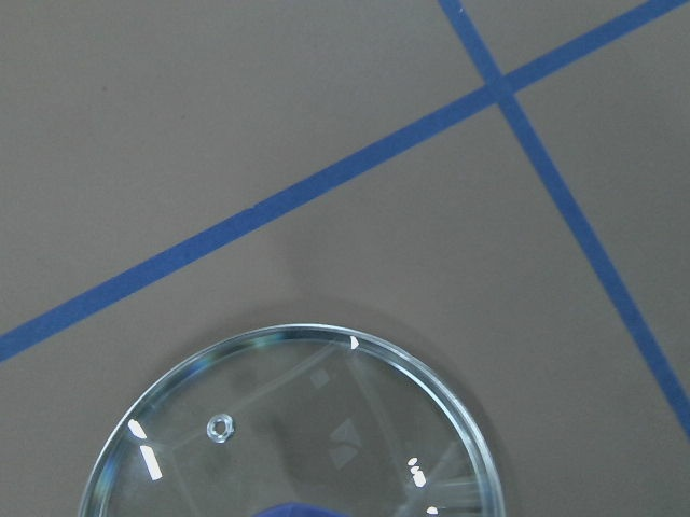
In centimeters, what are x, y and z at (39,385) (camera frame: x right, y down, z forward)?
(-12.9, 5.3, 21.1)

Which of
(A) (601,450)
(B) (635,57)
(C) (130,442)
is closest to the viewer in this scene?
(C) (130,442)

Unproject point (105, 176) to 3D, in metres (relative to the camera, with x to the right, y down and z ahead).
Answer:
(-0.107, -0.038, 0.223)

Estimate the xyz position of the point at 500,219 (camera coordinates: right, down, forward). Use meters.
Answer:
(0.075, -0.020, 0.241)

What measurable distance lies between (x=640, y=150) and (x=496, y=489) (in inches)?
7.12

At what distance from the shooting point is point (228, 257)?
0.225 meters

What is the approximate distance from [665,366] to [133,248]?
257 millimetres

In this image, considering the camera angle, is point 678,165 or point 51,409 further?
point 678,165

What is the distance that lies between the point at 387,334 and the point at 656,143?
0.169 meters

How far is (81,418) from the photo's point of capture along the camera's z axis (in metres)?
0.212

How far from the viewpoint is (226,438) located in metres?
0.215

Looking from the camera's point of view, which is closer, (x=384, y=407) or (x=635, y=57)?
(x=384, y=407)

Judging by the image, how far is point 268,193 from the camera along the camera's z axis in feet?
0.756

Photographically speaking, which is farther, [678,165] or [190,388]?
[678,165]

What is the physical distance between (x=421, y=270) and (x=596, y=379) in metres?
0.099

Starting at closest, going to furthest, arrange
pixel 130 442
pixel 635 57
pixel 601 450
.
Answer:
pixel 130 442
pixel 601 450
pixel 635 57

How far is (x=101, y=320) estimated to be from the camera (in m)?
0.217

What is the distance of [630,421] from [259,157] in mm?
215

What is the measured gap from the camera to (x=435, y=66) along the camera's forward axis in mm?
245

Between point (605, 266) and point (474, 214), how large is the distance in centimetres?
7.0

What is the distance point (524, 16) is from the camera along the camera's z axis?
253mm

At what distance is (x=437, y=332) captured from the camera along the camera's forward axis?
9.13 inches

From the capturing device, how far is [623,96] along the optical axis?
0.836 ft
